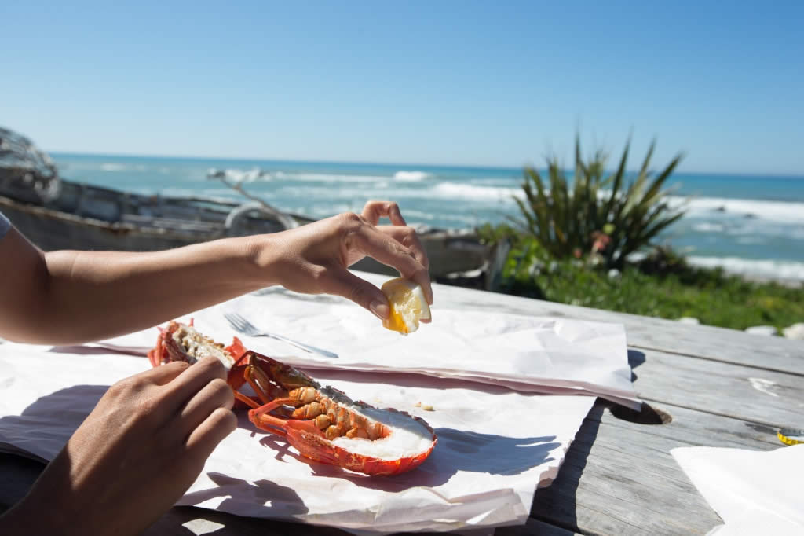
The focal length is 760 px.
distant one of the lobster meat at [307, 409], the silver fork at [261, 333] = the silver fork
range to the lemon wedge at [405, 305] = 60.0 centimeters
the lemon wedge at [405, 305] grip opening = 2.9 centimeters
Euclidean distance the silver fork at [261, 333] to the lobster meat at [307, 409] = 26.2 centimeters
